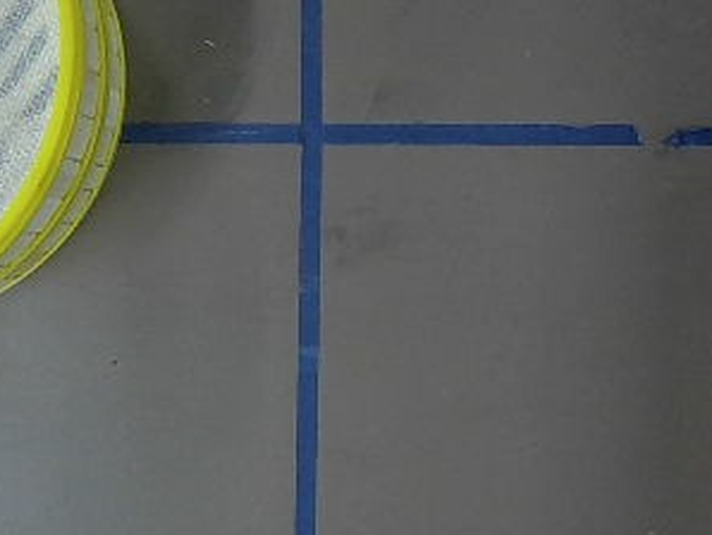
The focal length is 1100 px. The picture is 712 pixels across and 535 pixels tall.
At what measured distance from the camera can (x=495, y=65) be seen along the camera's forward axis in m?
0.518

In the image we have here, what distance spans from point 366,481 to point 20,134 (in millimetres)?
233

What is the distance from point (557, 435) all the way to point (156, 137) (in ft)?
0.775

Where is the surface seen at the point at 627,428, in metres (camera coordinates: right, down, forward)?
(0.127, 0.076, 0.538)

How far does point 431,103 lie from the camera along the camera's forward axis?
518 mm

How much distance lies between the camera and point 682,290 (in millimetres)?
534

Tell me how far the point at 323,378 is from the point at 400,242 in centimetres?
7.4

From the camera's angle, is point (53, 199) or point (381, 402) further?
point (381, 402)

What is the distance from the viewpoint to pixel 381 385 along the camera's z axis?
0.528 metres

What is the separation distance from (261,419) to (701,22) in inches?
10.89

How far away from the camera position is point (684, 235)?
1.744 ft

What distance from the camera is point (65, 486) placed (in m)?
0.522

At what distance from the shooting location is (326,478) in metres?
0.530

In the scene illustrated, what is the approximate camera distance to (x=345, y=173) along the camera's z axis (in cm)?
51.8

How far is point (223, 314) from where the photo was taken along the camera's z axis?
1.706 ft

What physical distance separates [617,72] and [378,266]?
143mm

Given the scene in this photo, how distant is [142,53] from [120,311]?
4.80 inches

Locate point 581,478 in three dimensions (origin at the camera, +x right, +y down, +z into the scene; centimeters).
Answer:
(10.6, 10.0, 53.8)

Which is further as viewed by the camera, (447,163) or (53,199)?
(447,163)

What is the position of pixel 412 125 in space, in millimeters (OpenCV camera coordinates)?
(26, -67, 518)
